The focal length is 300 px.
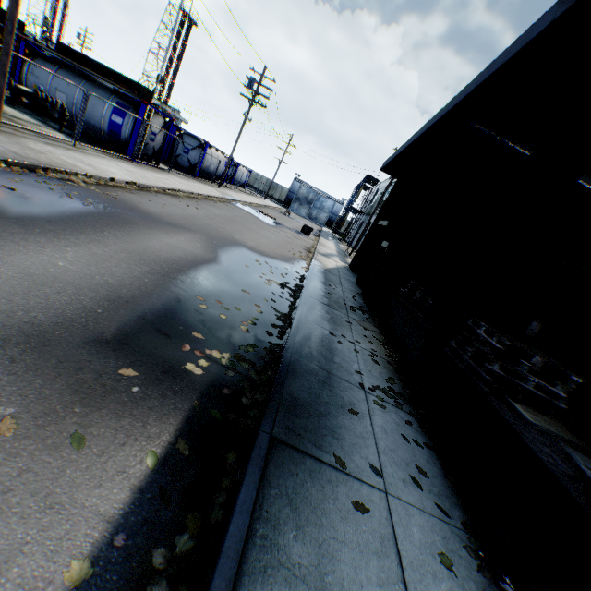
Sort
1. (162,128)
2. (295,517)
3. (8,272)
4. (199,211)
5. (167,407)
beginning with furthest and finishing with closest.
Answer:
(162,128), (199,211), (8,272), (167,407), (295,517)

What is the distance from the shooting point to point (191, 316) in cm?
482

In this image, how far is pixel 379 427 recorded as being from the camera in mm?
4121

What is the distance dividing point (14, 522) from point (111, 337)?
2.03 meters

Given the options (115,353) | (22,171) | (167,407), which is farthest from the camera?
(22,171)

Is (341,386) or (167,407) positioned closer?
(167,407)

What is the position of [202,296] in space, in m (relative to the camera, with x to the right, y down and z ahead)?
(-1.78, 0.03, 5.66)

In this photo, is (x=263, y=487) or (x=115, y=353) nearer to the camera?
(x=263, y=487)

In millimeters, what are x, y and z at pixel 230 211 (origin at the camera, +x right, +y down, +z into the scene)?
(-3993, -5183, 18125)

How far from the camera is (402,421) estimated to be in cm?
455

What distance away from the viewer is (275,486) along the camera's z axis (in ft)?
8.35

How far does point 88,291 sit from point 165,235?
13.6 ft

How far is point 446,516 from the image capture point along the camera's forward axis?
10.4ft

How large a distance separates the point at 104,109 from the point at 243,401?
1858 cm

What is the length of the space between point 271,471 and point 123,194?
10.2 meters

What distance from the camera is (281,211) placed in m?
43.5

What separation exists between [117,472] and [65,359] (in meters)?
1.36

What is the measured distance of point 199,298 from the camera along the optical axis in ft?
18.1

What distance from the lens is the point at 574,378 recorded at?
14.3 feet

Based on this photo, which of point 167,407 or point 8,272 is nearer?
point 167,407

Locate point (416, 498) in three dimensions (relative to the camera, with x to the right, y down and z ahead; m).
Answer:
(1.32, 2.21, 3.21)

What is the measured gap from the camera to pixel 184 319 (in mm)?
4645

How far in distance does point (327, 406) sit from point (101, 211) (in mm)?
7087
